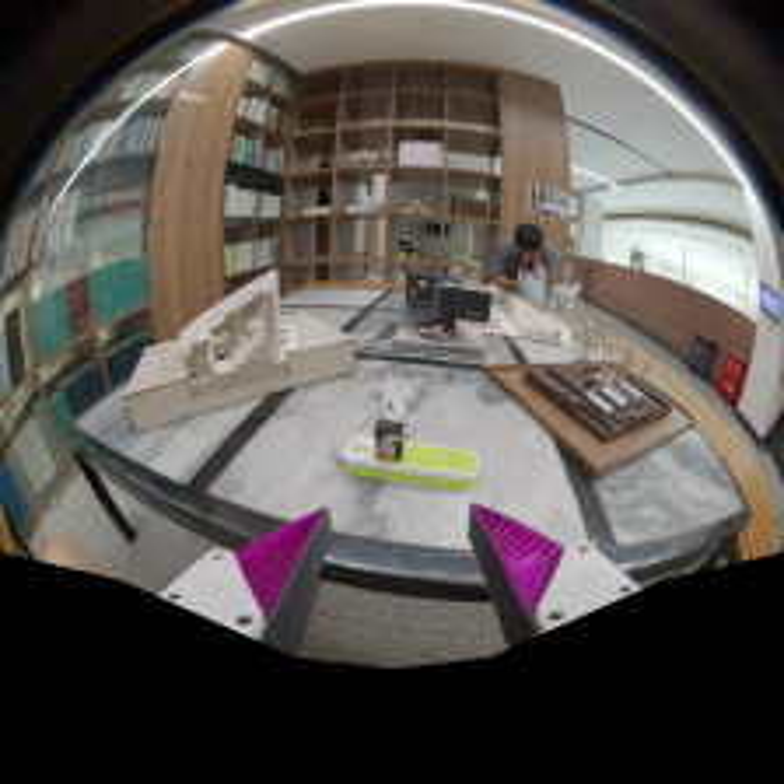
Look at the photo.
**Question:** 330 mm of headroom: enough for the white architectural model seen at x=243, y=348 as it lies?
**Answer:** yes

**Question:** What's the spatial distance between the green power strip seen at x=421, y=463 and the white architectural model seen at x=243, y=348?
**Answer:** 452 mm

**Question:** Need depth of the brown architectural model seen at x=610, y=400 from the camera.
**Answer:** 580 mm

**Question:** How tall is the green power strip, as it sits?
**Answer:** 31 mm

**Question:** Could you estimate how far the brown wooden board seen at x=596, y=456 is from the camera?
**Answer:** 465 mm

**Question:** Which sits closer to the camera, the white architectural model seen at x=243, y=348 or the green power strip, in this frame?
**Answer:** the green power strip

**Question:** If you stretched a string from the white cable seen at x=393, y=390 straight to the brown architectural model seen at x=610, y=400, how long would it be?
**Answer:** 507 mm

